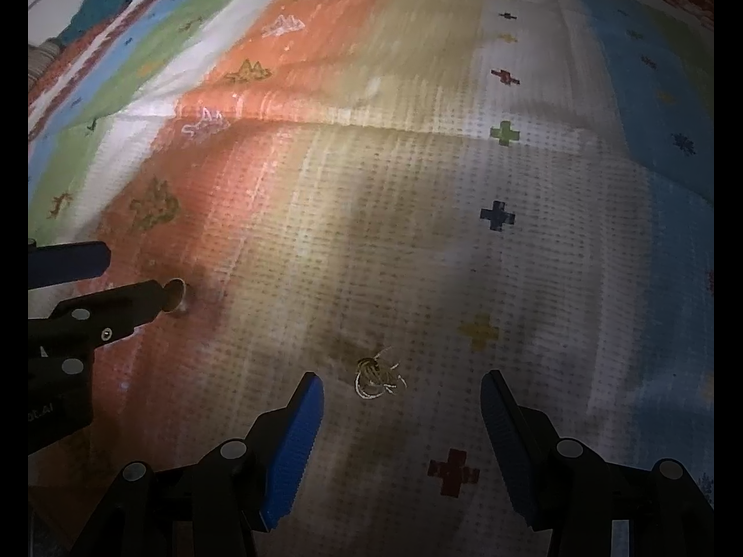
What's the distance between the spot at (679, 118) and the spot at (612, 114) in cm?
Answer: 7.9
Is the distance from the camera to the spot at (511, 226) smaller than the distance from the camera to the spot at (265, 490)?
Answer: no
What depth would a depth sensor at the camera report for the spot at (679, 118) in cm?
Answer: 17.7
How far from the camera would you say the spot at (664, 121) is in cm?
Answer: 17.6
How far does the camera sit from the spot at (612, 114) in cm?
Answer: 17.8
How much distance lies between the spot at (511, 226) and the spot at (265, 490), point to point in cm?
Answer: 14.3
